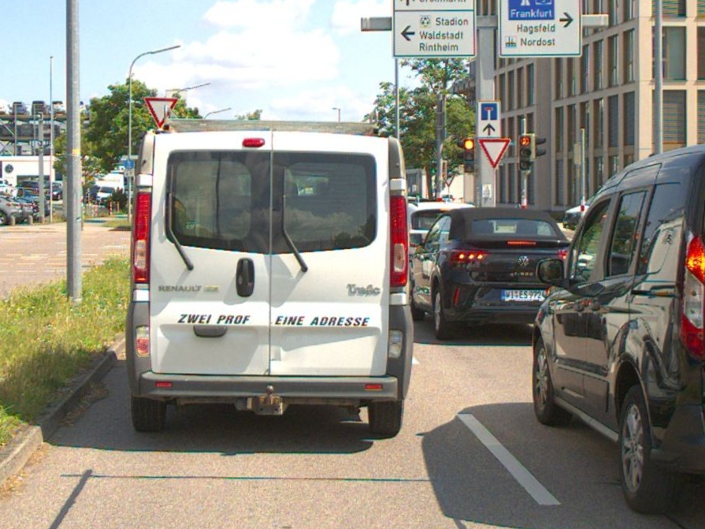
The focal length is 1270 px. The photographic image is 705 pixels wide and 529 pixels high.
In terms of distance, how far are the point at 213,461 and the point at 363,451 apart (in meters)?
1.00

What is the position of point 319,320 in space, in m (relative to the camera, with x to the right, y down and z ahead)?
(-0.21, 0.34, 8.01)

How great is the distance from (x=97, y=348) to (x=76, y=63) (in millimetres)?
5139

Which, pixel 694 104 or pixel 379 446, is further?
pixel 694 104

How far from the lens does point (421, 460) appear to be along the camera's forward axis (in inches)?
307

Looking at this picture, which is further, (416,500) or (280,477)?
(280,477)

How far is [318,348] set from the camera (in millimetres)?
8054

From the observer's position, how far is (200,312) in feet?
26.2

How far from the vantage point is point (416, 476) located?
24.9ft

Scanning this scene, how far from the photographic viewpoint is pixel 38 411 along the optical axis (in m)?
8.31

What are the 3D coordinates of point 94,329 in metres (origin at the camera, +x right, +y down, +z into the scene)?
(-2.62, 0.63, 12.80)

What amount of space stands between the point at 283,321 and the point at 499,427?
1.89 meters

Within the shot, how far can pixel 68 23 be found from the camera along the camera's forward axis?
15786 millimetres

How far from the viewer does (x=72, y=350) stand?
11225mm

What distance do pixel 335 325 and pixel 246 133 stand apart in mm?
1293

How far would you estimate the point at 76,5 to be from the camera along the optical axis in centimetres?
1578

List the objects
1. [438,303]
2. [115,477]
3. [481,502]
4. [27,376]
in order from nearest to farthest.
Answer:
[481,502], [115,477], [27,376], [438,303]

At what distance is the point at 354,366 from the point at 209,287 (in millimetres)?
1031

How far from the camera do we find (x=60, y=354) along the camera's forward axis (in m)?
10.8

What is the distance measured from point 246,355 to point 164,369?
0.53 m

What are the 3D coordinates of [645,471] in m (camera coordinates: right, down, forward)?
(1.52, 1.02, 6.74)

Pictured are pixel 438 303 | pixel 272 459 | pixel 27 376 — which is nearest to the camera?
pixel 272 459
